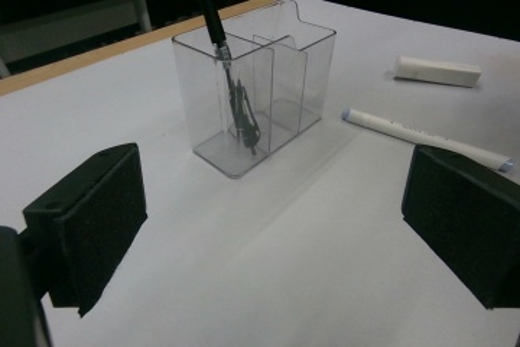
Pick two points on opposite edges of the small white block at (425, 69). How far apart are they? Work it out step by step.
Actual size ≈ 9.5 cm
Endpoints: (394, 66), (480, 77)
Size in pixels = √((480 − 394)² + (77 − 66)²) = 87 px
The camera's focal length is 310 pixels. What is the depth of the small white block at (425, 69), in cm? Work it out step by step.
Distance = focal length × actual size / size in pixels = 310 × 9.5 / 87 = 33.9 cm
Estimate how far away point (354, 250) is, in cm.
20.9
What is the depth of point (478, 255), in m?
0.072
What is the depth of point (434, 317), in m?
0.176
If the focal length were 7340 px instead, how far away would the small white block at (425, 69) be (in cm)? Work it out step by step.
Distance = focal length × actual size / size in pixels = 7340 × 9.5 / 87 = 801.5 cm
